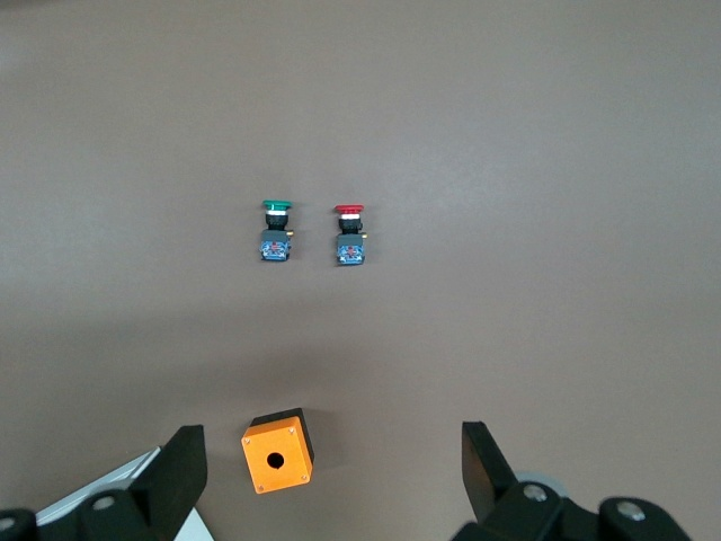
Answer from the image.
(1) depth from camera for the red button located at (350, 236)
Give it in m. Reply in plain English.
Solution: Along the camera's viewing axis, the red button located at (350, 236) is 0.565 m out.
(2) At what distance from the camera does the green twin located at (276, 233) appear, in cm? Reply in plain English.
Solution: The distance from the camera to the green twin located at (276, 233) is 56.5 cm.
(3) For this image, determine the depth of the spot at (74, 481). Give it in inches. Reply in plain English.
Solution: Looking through the camera, the spot at (74, 481) is about 24.6 in away.
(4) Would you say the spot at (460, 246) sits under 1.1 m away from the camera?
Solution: Yes.
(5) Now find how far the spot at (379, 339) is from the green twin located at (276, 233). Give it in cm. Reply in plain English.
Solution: In the real scene, the green twin located at (276, 233) and the spot at (379, 339) are separated by 20.0 cm, point to point.
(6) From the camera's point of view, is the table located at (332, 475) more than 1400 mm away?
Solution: No.
